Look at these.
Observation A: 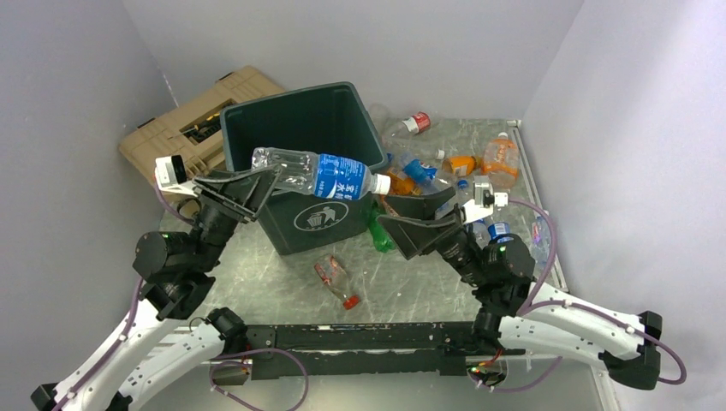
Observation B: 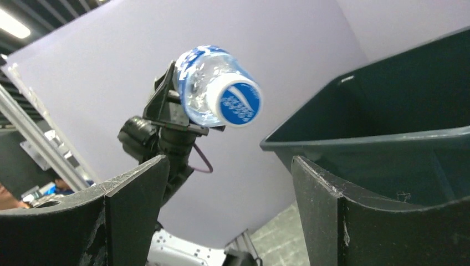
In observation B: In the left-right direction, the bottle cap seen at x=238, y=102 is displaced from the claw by 0.5 cm right.
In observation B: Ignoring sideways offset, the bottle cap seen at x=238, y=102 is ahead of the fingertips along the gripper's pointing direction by 1.7 cm.
